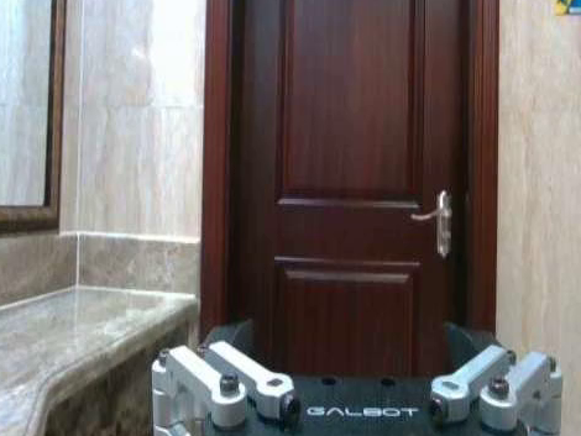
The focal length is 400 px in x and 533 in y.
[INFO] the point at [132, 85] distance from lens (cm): 122
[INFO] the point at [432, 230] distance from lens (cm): 117
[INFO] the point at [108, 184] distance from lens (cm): 122
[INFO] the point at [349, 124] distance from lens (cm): 121
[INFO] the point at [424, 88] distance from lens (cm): 118
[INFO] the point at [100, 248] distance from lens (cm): 120
